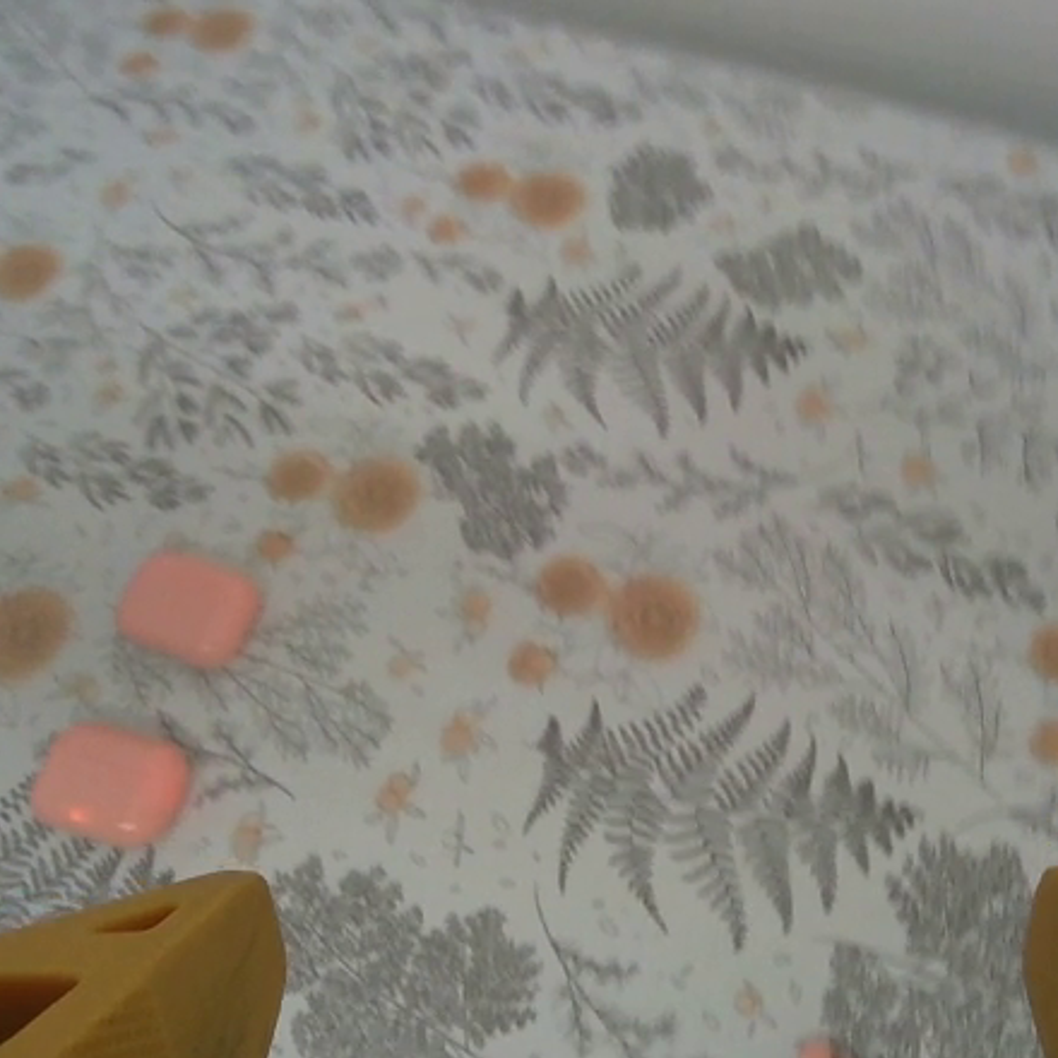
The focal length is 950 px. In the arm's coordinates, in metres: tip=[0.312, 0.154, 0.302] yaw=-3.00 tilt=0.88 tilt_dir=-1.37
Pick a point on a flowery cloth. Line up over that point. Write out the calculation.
Flowery cloth: pixel (794, 515)
Going straight down, the gripper lands at: (711, 976)
Gap right in the image ≈ 0.044 m
Gap up in the image ≈ 0.195 m
Image right, in the arm's axes = (cos(yaw), sin(yaw)) = (cos(-3.00), sin(-3.00)) = (-0.990, -0.141)
Image up, in the arm's axes = (-sin(yaw), cos(yaw)) = (0.141, -0.990)
Move = gap right × image right + gap up × image up = 0.044 × (-0.990, -0.141) + 0.195 × (0.141, -0.990) = (-0.016, -0.199) m
Target = tip + move = (0.312, 0.154) + (-0.016, -0.199) = (0.296, -0.045) m
Distance to move = √((-0.016)² + (-0.199)²) = 0.200 m
Lined up already (within 0.02 m)? 0.200 ≥ 0.02, so no
